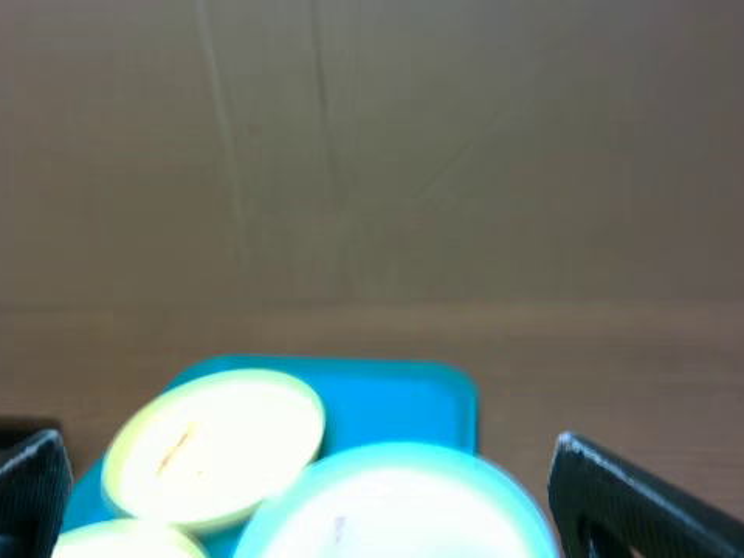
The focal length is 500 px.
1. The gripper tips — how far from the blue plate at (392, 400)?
~0.385 meters.
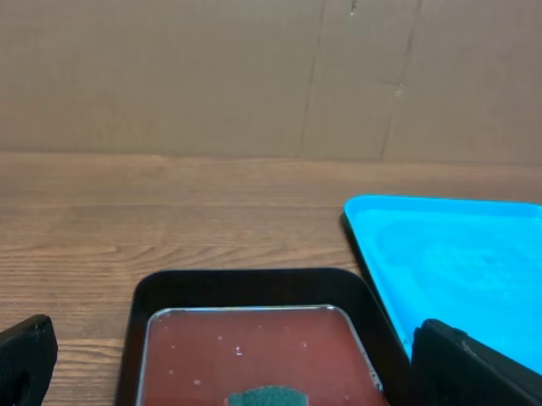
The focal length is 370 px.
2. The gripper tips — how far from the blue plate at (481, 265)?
~0.402 meters.
